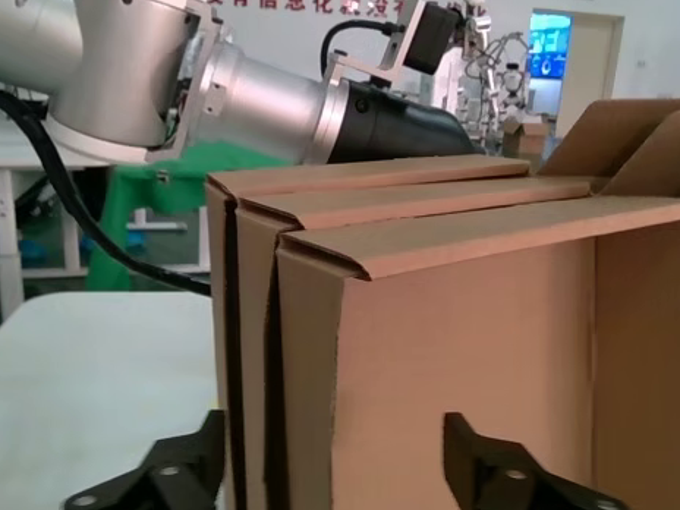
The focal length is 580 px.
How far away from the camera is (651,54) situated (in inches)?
204.55

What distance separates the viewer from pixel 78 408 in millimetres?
478

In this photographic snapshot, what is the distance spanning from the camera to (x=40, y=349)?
0.558 metres

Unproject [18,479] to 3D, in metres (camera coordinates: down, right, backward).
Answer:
(0.157, -0.224, -0.399)

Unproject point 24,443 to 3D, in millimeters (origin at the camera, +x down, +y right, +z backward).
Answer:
(143, -240, -434)

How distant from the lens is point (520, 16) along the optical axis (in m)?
4.785

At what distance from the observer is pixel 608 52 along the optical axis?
501.6 centimetres

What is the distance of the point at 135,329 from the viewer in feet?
2.003

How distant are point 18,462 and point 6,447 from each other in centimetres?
2.1

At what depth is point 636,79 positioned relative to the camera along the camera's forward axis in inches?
205.88

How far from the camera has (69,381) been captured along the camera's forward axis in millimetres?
513

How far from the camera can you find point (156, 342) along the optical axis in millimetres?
591

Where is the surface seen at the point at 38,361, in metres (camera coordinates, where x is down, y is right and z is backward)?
(0.101, -0.286, -0.539)
